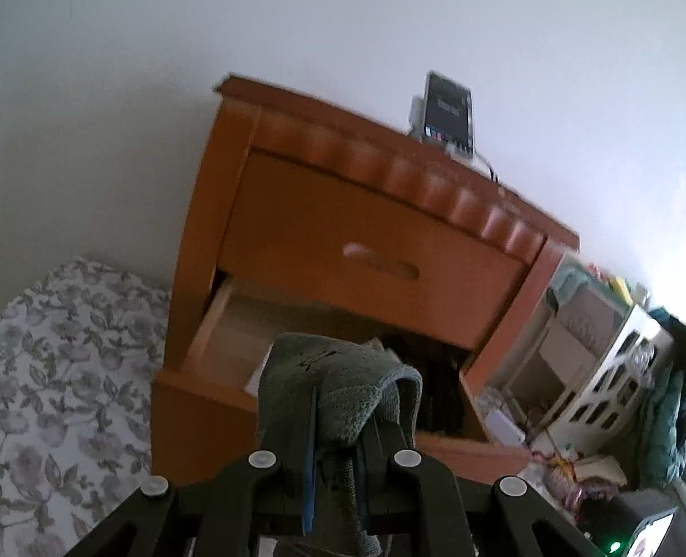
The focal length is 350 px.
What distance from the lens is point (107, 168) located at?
26.44 inches

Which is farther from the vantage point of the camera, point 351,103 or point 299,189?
point 351,103

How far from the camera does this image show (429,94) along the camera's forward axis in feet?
1.367

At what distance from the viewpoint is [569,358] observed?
782 mm

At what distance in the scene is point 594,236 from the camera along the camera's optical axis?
2.688 ft

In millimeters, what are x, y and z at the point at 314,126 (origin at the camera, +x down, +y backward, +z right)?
(-159, -334, -28)

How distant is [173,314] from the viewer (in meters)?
0.408

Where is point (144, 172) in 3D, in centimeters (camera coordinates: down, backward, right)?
(-25.8, -69.0, -46.1)

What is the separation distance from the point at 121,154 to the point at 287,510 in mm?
867

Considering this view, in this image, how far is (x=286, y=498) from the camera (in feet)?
0.212

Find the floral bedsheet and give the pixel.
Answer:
[21,367]

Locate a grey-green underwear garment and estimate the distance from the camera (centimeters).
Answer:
[335,384], 10.8 centimeters

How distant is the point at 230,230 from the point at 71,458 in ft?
1.278

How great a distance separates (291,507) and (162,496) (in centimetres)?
2.9

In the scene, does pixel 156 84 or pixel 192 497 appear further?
pixel 156 84

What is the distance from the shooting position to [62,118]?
1.964 feet

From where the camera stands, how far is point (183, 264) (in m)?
0.383

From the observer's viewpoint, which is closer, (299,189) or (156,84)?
(299,189)

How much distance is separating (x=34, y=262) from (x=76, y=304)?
1.339ft
